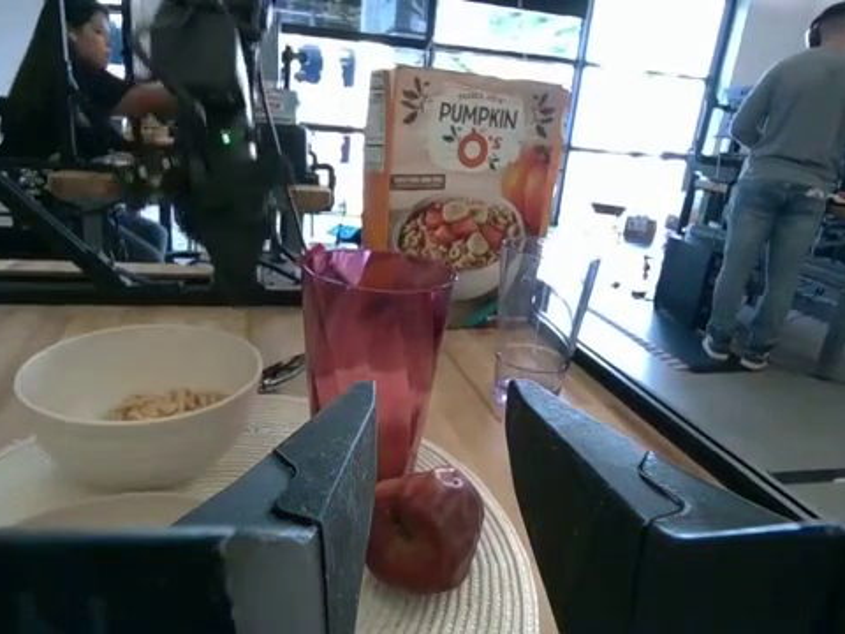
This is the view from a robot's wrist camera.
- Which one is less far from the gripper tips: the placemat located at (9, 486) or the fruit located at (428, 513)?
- My pick is the fruit.
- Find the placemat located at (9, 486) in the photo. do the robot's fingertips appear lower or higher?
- In the photo, the robot's fingertips appear higher than the placemat located at (9, 486).
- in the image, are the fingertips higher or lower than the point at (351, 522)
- The fingertips are higher in the image.
